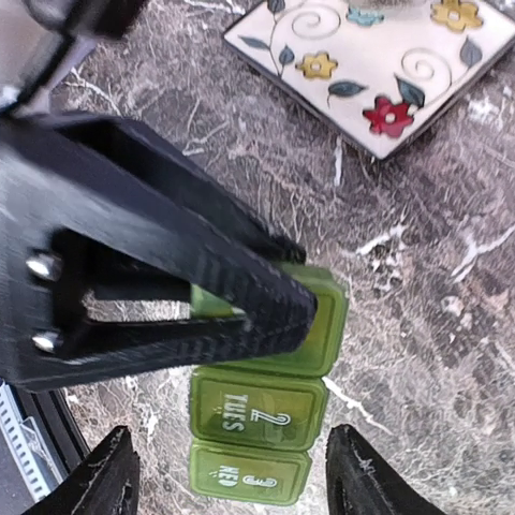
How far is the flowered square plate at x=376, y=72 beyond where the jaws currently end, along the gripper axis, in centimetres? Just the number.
23.9
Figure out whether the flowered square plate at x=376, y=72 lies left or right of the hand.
right
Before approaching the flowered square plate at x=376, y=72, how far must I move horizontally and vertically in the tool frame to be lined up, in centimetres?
right 11.7, then up 11.3
